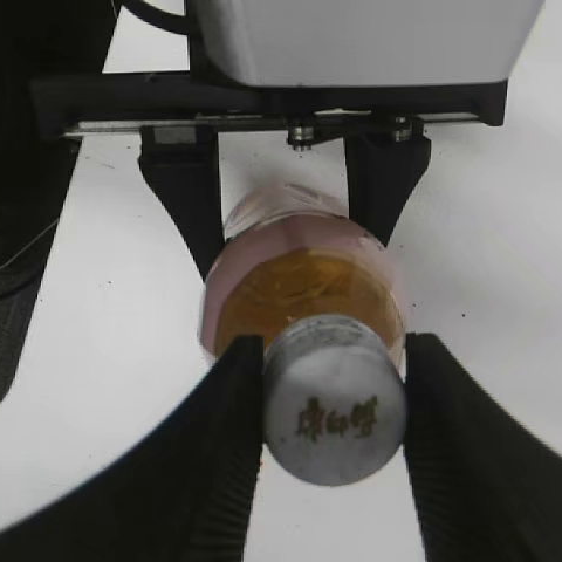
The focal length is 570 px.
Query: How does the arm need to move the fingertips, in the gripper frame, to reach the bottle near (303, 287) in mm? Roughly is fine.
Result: Left by 8 mm, up by 8 mm, forward by 27 mm
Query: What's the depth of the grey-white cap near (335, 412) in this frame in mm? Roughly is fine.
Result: Approx. 106 mm
